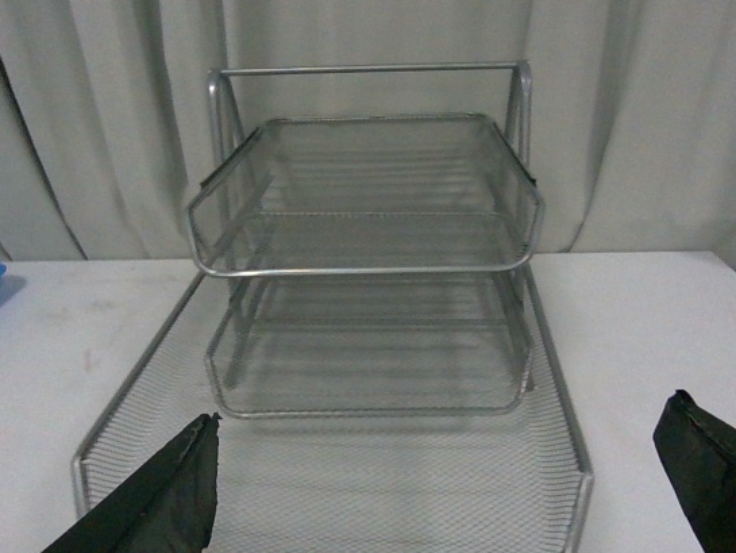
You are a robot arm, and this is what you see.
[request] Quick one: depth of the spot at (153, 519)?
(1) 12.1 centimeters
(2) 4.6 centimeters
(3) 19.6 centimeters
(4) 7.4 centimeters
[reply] 4
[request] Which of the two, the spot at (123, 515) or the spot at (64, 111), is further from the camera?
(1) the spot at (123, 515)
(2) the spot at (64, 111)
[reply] 2
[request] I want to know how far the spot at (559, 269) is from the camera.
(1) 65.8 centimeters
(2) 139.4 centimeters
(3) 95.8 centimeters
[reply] 1
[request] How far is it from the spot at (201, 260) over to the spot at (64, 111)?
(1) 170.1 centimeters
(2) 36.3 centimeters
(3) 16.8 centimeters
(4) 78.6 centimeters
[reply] 2
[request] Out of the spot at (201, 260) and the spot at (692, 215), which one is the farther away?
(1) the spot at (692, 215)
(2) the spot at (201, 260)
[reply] 1
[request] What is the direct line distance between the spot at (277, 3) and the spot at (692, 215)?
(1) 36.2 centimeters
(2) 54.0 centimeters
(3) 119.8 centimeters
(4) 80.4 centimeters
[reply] 2
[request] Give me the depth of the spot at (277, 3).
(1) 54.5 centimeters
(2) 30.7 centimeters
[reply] 1
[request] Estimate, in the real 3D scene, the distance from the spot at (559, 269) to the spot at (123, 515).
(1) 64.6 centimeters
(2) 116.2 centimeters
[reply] 1
